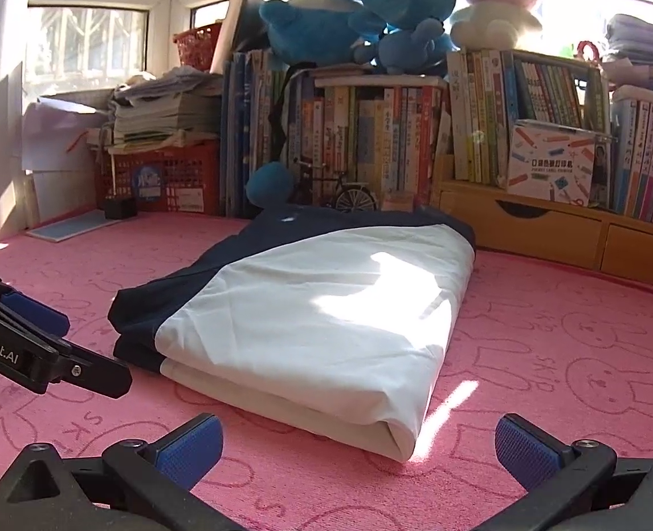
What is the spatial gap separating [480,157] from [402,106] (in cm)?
13.8

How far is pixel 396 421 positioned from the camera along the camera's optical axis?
8.07 inches

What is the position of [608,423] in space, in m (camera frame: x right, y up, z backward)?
(0.192, -0.103, -0.231)

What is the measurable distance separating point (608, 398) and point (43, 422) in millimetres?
403

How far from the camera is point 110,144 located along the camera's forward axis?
753 millimetres

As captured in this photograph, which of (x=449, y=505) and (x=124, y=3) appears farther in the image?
(x=124, y=3)

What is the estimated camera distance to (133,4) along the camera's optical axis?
0.823 meters

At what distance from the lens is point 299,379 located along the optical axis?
23.0 centimetres

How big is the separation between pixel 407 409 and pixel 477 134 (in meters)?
0.504

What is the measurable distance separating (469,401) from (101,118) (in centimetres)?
91.0

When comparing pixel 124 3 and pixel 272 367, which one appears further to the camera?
pixel 124 3

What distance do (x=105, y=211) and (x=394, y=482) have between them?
77.1cm

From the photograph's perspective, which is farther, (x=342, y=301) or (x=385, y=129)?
(x=385, y=129)

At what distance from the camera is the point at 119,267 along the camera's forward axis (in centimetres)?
50.3

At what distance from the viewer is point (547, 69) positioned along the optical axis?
51.8 centimetres

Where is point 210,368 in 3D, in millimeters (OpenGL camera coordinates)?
(-71, -61, -249)

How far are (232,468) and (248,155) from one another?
565 millimetres

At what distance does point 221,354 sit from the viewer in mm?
252

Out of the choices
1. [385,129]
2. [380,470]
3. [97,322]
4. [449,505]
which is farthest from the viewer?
[385,129]

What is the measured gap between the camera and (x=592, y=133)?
461 millimetres

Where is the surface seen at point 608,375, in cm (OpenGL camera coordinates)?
(22.9, -8.4, -28.5)

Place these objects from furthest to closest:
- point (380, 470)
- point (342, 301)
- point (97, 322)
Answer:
point (97, 322) → point (342, 301) → point (380, 470)

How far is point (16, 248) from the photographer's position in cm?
61.4
